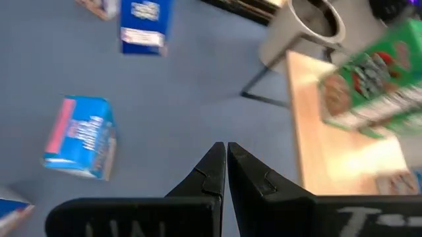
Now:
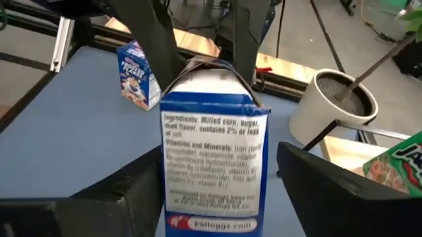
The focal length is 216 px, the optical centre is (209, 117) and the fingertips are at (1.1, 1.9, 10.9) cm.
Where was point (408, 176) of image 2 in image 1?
[354, 84]
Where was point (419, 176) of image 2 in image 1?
[364, 84]
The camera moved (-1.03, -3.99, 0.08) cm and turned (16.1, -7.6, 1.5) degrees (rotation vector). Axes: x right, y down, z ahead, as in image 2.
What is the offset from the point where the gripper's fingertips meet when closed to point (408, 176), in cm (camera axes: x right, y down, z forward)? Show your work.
Match in image 1: (354, 84)
Lens distortion: small
Corrected for the turn = (354, 84) rotated by (-16.1, 7.6, -1.5) degrees = (399, 140)
Parallax in y = 140 - 176 = -36 px
Pixels from centre = 140 - 117 = 23 px
Depth = (focal length · move down - pixels from centre · move ahead) / parallax = (216 · (-3.99) - 23 · 0.08) / (-36) = (-861.84 - 1.84) / (-36) = -863.68 / (-36) = 24.0 cm
Right of the camera ≈ 22.4 cm
Down from the camera ≈ 6.6 cm
From the fingertips = (right, down, depth) - fingertips = (22.4, 6.6, 24.0) - (1.1, 1.9, 10.9) = (21.3, 4.7, 13.1) cm
If I closed now, would that point be between the fingertips? no
